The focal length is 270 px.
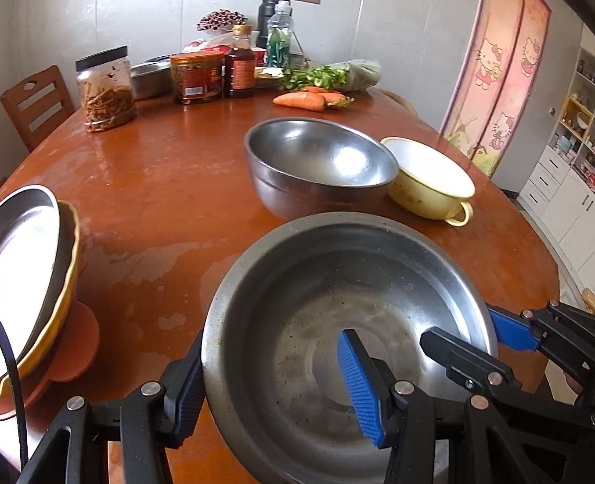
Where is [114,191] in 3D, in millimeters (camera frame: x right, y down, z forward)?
(-183, -56, 224)

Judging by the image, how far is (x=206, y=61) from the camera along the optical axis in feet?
1.24

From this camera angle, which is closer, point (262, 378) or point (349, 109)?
point (262, 378)

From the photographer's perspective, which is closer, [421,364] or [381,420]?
[381,420]

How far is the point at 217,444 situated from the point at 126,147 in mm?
351

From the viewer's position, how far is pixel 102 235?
183mm

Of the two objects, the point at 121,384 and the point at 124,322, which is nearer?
the point at 121,384

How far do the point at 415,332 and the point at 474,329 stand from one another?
0.04 m

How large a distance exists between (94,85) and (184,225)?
1.079 ft

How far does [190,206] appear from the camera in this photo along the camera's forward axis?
22.0 centimetres

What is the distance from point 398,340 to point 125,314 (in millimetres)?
171

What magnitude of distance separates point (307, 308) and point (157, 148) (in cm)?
27.7

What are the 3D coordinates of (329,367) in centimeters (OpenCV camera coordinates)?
(1.8, 6.7, 13.4)

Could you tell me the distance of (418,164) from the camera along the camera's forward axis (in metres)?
0.30

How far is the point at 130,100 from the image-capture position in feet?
1.13

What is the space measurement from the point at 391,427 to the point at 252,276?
0.276ft

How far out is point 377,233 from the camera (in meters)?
0.15

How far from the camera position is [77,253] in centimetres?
10.2

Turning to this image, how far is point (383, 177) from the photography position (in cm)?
20.6

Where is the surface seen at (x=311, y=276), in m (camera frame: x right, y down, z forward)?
(0.008, 0.019, 0.152)

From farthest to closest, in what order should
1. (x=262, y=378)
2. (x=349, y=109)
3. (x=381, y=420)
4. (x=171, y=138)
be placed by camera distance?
(x=349, y=109), (x=171, y=138), (x=262, y=378), (x=381, y=420)

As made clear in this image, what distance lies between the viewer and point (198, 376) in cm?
8.4

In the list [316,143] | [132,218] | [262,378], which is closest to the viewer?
[262,378]
